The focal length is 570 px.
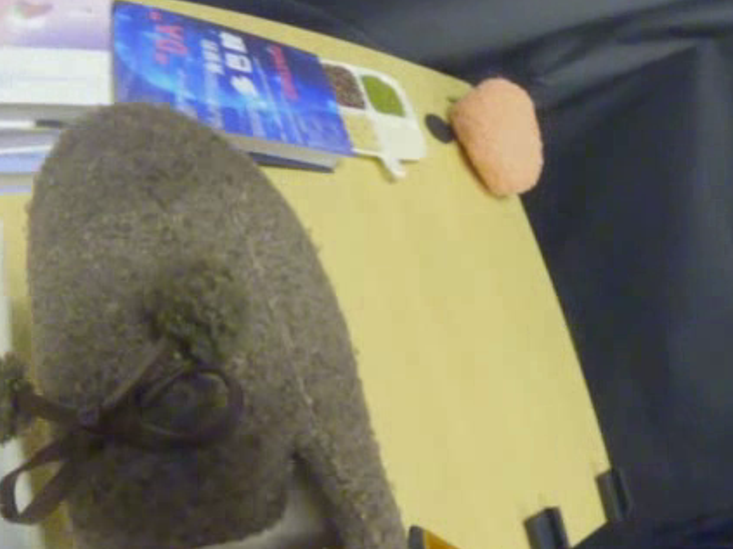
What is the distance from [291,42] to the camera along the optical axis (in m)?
0.72

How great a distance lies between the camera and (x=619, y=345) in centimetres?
120.8

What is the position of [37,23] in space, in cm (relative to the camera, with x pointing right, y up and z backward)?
(-26.0, 23.4, -35.1)

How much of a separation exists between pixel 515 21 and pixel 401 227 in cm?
56.2

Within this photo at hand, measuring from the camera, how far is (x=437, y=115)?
85.7cm

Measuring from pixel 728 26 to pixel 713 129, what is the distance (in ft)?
0.92

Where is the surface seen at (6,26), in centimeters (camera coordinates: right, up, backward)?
(-27.7, 22.6, -33.0)

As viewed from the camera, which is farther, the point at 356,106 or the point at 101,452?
the point at 356,106

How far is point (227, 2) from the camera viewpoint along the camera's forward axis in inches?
29.38

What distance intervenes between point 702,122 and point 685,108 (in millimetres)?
53

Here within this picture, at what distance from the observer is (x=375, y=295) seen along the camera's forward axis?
57.6 cm

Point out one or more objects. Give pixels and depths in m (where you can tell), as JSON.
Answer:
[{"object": "orange plush", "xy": [499, 135], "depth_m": 0.765}, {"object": "fuzzy brown shoe", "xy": [182, 326]}, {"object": "wooden table", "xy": [461, 345], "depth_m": 0.615}]

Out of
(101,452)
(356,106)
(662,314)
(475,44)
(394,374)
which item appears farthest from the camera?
(662,314)

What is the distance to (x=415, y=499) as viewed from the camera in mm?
469

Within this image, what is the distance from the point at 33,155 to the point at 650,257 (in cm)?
116.7

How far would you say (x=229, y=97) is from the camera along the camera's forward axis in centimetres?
49.9

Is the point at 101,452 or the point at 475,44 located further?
the point at 475,44

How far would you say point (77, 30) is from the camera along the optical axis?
37.3 centimetres
